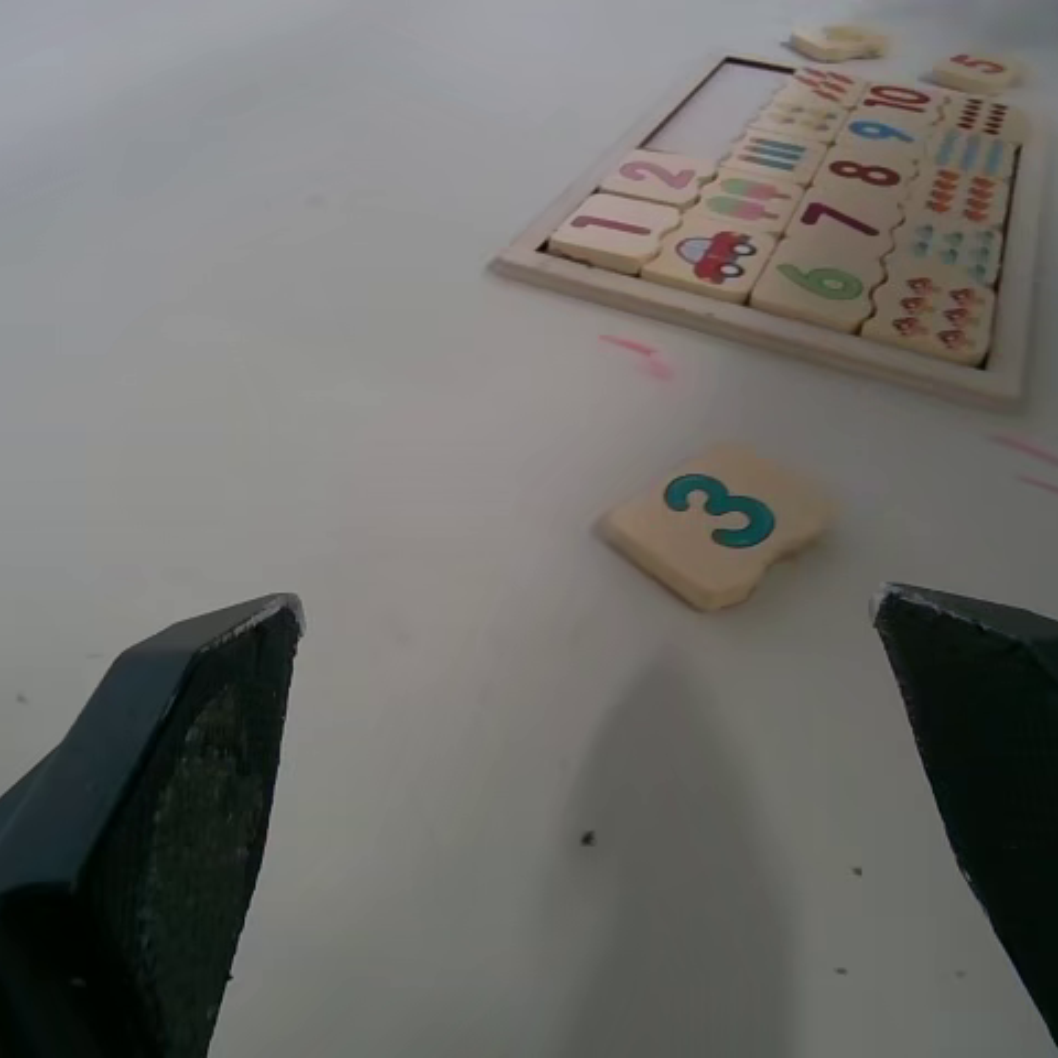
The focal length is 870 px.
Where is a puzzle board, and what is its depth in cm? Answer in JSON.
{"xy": [858, 232], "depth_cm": 23.8}
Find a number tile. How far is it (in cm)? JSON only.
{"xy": [708, 530], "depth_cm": 15.9}
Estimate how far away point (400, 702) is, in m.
0.134
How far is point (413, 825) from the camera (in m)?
0.119
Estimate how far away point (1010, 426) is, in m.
0.188
